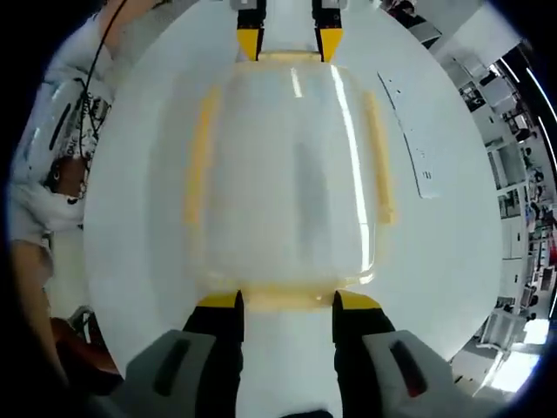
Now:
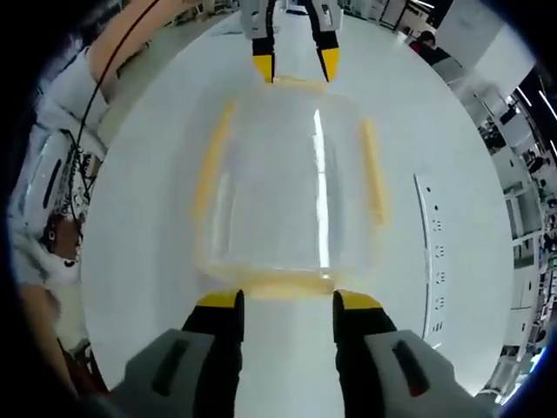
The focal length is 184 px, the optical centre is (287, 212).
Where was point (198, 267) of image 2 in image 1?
[215, 110]
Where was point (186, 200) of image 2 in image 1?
[206, 79]
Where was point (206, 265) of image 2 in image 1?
[221, 107]
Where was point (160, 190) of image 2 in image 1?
[183, 79]
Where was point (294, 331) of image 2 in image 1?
[293, 145]
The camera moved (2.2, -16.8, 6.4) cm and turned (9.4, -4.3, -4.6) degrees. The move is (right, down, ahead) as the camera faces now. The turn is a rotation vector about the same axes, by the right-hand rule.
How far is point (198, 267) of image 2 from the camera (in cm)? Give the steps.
In image 1: (215, 110)
Lens distortion: too large to triangulate
Depth by eye ≈ 17.2 cm
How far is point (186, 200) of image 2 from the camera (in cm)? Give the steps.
In image 1: (206, 79)
Lens distortion: too large to triangulate
Depth by eye ≈ 19.2 cm
